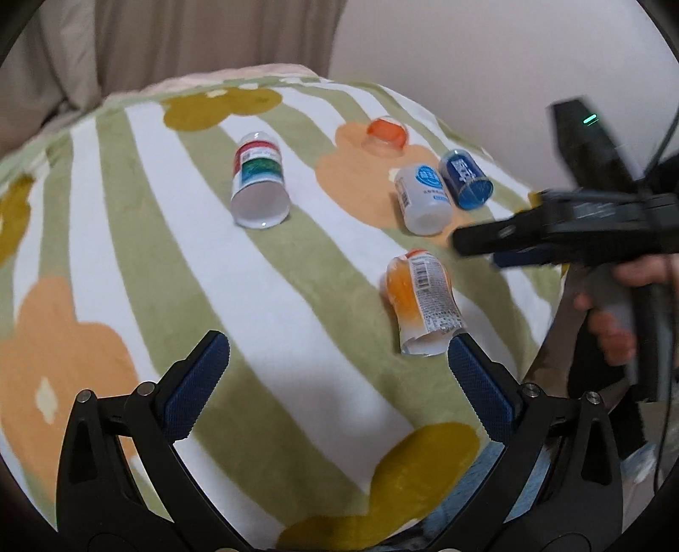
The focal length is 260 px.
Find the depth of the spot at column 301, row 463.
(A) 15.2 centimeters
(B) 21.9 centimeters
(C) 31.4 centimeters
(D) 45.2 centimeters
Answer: (A)
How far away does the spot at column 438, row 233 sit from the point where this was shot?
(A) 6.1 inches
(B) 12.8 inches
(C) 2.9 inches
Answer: (B)
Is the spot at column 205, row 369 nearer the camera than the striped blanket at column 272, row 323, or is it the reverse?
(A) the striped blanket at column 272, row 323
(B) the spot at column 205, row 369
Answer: (B)
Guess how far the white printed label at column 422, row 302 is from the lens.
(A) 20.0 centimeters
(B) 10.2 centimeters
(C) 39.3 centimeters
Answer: (A)
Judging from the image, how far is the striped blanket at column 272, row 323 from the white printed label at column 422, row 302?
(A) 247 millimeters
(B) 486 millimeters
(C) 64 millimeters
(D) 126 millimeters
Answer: (D)
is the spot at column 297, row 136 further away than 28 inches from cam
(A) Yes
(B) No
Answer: (B)
